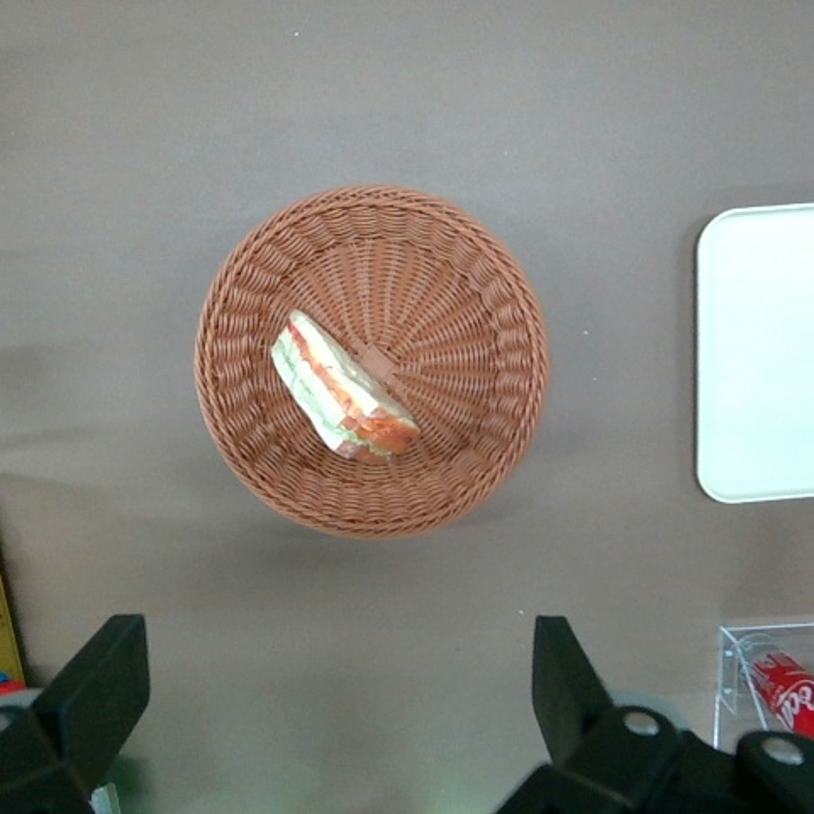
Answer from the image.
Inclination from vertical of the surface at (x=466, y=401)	85°
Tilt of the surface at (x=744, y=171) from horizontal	0°
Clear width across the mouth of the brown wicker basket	0.275 m
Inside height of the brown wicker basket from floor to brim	0.043 m
